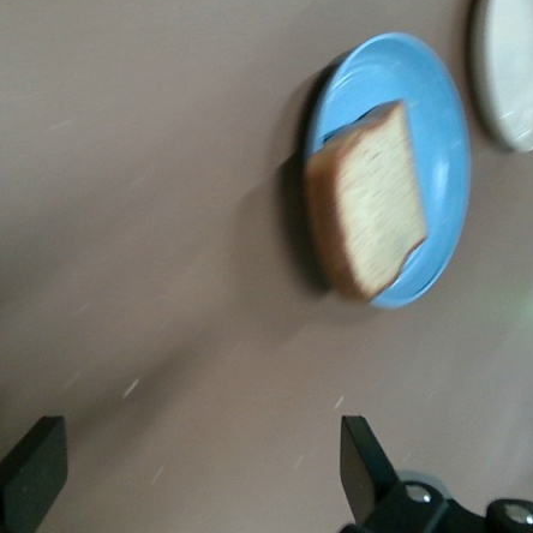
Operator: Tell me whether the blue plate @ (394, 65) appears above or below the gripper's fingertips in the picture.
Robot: above
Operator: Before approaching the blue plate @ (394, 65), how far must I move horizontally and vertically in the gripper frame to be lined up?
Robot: 5.2 in to the right and 7.3 in up
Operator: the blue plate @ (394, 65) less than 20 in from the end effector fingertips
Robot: yep
